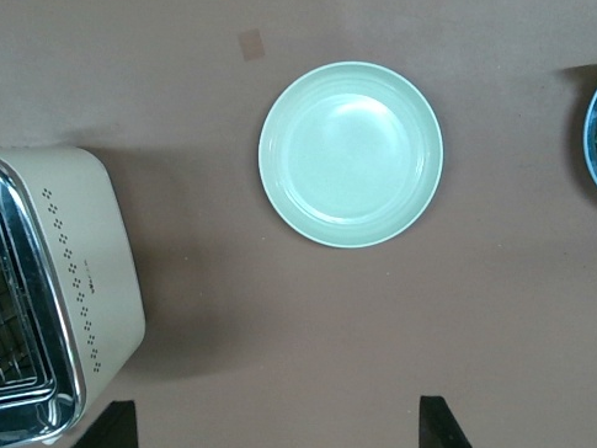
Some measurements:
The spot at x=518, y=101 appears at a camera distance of 20.6 inches.
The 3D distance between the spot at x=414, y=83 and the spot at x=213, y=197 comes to 10.1 inches.
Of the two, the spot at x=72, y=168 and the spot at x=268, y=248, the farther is the spot at x=268, y=248.
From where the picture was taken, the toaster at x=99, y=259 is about 18.1 inches away.
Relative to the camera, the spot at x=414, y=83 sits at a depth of 20.6 inches.
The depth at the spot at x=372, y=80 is 19.9 inches.
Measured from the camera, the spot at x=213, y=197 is 21.5 inches away.
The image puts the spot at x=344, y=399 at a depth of 23.1 inches.
